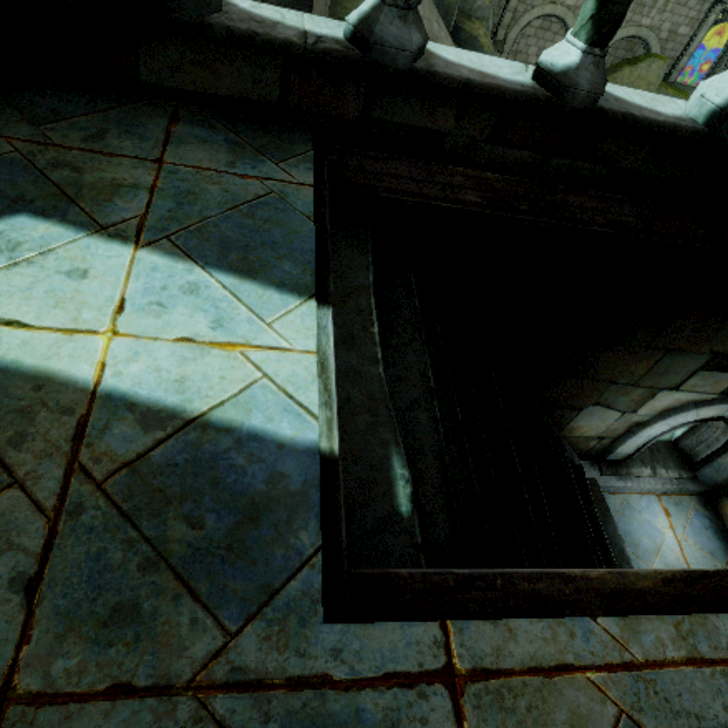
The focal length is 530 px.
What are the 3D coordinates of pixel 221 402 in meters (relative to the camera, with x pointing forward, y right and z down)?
(1.56, -0.42, 0.11)

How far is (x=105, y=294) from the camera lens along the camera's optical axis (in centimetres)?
170

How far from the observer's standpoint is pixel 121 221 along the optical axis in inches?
75.7

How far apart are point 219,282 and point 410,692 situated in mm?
1355

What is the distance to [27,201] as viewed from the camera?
73.9 inches

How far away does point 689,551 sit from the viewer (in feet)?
17.8

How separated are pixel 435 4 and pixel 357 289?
81.6 ft

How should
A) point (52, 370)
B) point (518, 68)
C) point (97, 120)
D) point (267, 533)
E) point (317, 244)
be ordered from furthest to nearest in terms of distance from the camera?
point (518, 68) → point (97, 120) → point (317, 244) → point (52, 370) → point (267, 533)

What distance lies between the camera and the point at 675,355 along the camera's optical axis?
171 inches

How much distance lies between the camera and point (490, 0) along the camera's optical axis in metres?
25.3

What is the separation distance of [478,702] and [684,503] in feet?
18.5

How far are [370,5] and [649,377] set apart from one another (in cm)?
370

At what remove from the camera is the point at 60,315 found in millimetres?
1615

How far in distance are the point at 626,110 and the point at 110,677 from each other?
316 cm

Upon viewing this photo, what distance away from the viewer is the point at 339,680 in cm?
119

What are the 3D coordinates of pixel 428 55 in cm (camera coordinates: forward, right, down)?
(258, 31, -150)

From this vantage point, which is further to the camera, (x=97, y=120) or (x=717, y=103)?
(x=717, y=103)

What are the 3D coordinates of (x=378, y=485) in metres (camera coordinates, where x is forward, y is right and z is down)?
(1.81, 0.05, 0.41)

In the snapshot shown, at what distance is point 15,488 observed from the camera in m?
1.28

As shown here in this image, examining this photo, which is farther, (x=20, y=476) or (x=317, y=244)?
(x=317, y=244)

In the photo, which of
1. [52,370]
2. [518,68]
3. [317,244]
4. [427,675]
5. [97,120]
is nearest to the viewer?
[427,675]

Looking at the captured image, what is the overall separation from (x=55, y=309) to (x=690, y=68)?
38389 mm

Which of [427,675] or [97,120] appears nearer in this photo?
[427,675]
